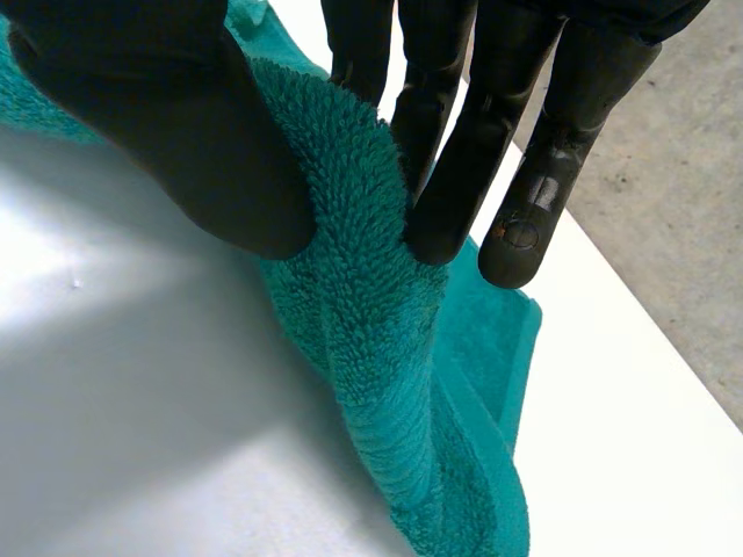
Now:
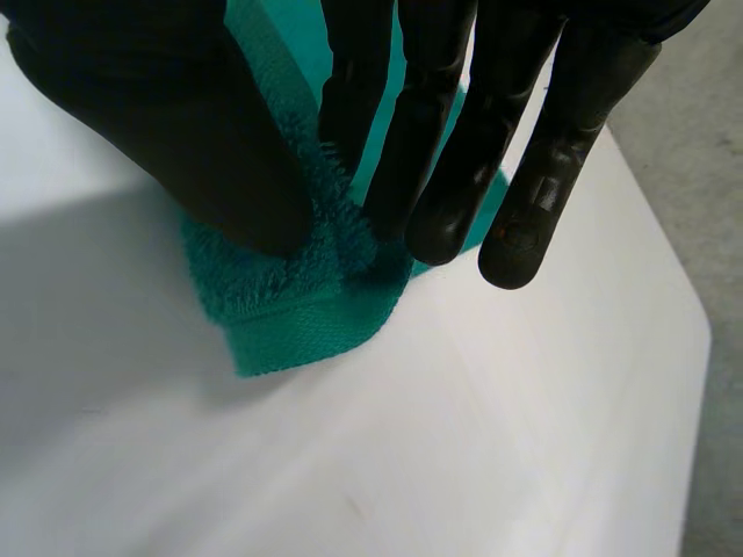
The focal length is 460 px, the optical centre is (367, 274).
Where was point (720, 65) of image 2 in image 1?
[729, 221]
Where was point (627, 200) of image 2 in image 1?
[663, 362]
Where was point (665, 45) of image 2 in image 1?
[668, 203]
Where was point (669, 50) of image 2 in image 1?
[673, 208]
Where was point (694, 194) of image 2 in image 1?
[733, 349]
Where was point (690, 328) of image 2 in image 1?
out of view
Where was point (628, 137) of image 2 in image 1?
[647, 291]
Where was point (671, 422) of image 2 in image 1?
out of view
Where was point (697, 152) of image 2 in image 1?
[726, 305]
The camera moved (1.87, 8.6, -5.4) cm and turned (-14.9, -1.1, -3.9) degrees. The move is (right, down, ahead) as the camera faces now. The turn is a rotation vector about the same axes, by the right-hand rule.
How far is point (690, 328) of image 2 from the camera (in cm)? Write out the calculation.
Match in image 1: out of view, so can't triangulate
Depth ≈ 58.5 cm
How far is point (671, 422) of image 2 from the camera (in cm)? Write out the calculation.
Match in image 1: out of view, so can't triangulate
Depth ≈ 45.4 cm
